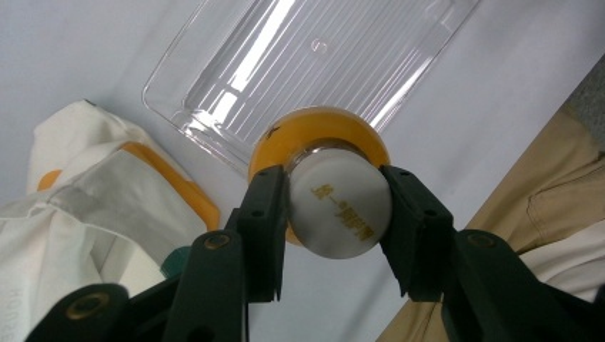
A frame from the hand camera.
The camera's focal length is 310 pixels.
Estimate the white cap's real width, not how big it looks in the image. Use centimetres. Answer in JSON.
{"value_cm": 2.9}
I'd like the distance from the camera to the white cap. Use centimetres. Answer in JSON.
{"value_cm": 8.8}
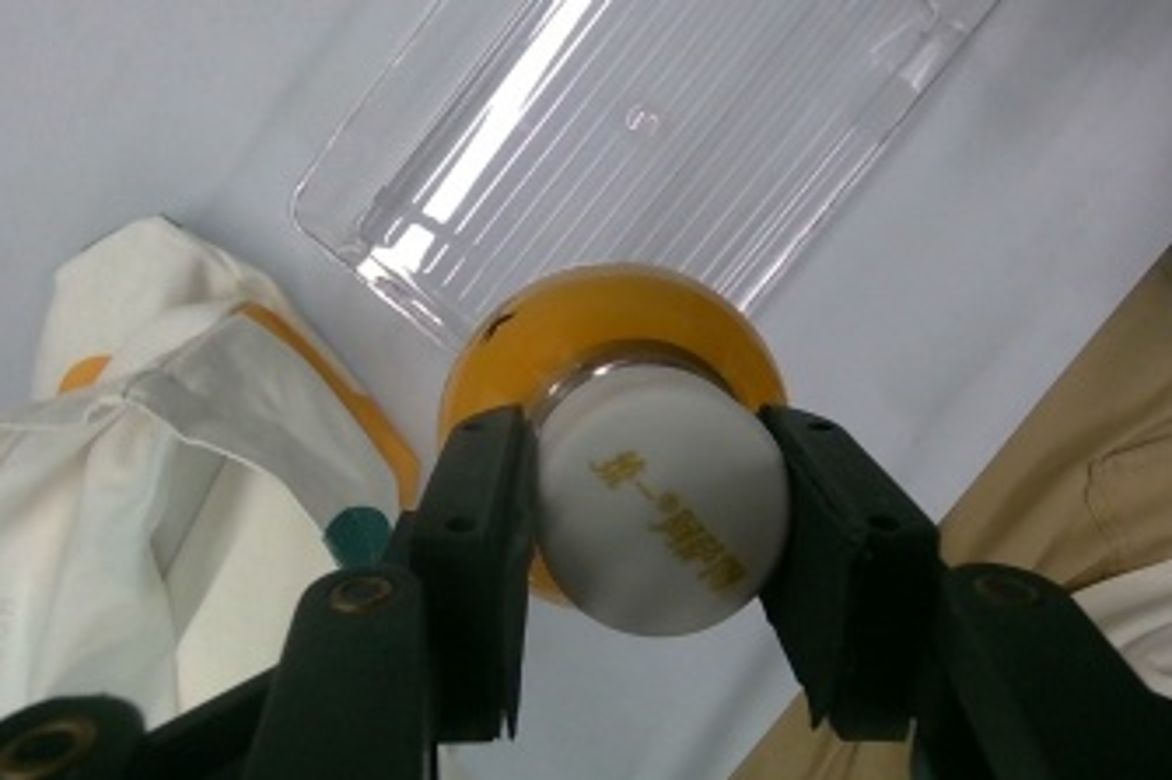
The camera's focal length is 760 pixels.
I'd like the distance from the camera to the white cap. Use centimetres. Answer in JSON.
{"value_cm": 8.9}
